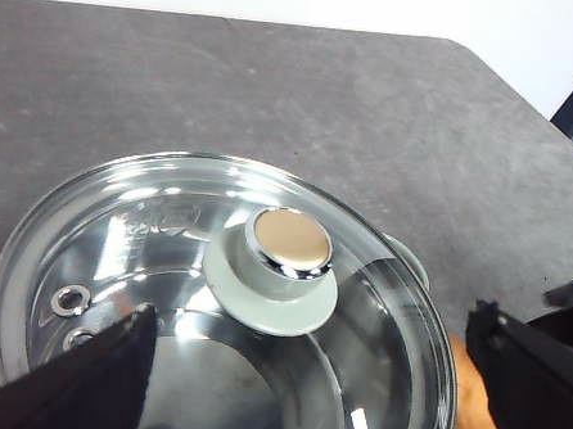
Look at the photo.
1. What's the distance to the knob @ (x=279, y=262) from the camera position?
It's 26.2 cm away.
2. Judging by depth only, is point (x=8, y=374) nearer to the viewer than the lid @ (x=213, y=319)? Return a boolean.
true
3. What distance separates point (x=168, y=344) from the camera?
Its depth is about 41.8 cm.
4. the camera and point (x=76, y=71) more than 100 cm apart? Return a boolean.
false
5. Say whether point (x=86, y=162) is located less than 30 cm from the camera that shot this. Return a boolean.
false
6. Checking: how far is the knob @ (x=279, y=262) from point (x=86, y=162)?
~34.1 cm
